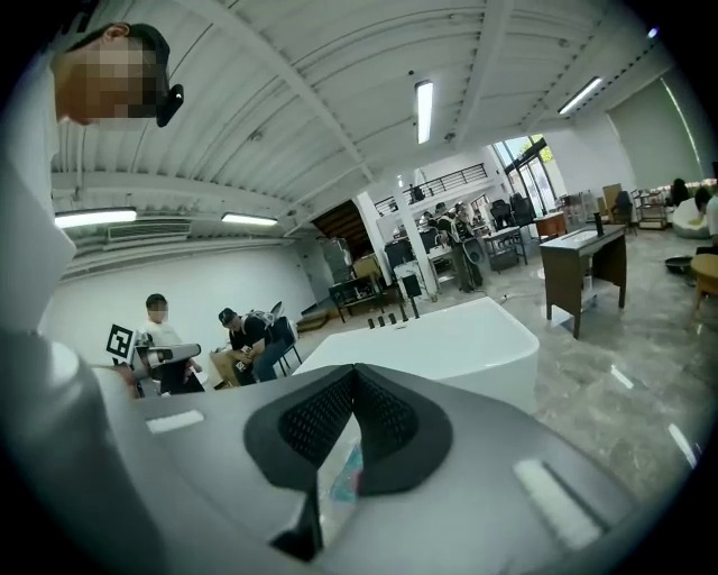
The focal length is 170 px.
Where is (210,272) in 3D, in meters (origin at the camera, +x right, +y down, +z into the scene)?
(-2.948, -0.171, 2.850)

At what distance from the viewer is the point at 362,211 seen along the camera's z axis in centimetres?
386.0

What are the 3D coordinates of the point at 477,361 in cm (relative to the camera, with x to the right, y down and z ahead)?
(55.4, 36.3, 62.8)

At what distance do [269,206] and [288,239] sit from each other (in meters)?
1.959

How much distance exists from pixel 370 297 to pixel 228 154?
345.2 cm

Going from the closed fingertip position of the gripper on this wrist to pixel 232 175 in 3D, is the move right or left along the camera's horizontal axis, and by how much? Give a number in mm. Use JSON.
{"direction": "left", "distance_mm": 1639}

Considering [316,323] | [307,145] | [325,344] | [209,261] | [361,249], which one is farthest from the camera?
[361,249]

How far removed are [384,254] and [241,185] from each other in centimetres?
329.1

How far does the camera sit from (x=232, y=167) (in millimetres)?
1645

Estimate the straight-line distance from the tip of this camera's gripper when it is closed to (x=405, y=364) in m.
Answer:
0.882

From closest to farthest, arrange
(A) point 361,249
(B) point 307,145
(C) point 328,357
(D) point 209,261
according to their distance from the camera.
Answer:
(C) point 328,357, (B) point 307,145, (D) point 209,261, (A) point 361,249

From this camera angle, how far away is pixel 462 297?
8.419ft

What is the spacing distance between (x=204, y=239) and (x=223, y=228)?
468 millimetres

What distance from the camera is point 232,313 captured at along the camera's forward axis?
1.608m

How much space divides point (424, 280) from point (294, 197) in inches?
123.32

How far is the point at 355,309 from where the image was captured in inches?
159.29

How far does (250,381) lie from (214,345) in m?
1.522

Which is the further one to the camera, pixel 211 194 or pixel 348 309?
pixel 348 309

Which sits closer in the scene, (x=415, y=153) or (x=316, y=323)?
(x=415, y=153)

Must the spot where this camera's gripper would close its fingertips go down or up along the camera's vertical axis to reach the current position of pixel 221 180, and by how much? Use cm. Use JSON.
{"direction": "up", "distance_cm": 140.6}

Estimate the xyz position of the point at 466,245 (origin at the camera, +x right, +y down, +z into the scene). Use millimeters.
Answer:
(1794, -570, 2423)

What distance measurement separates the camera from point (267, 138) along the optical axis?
1487mm

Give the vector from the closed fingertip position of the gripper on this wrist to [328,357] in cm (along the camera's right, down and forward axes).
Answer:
(-20.1, 54.6, 113.8)

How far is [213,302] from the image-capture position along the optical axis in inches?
109.25

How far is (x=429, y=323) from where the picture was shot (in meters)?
1.178

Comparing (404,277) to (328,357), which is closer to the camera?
(328,357)

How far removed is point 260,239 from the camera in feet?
12.277
